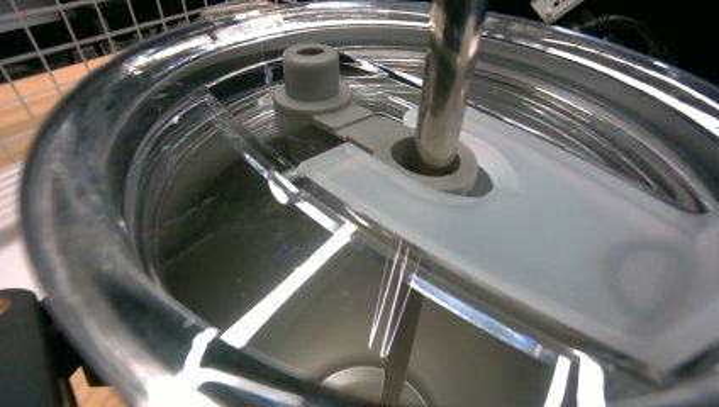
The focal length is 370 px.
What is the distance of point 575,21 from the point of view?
11.98 inches

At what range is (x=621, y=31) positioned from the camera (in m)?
0.306

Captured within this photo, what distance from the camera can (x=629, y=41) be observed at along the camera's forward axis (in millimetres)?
311
